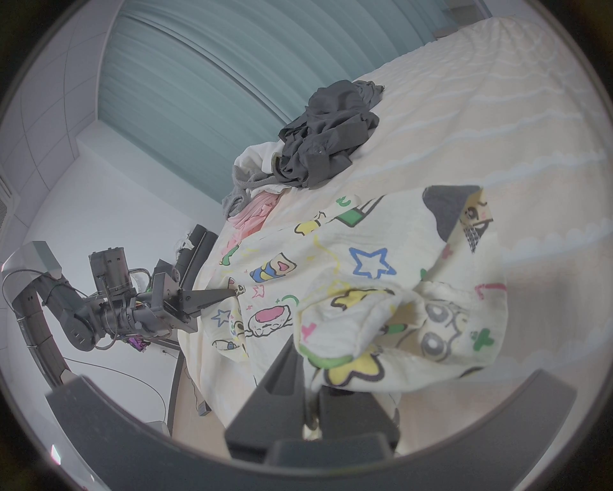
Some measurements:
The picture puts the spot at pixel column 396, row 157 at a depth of 19.7 cm.
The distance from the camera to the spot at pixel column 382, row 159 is 21.5 cm.
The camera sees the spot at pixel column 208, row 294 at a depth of 19.0 cm.
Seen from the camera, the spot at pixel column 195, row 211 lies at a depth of 201.2 cm.
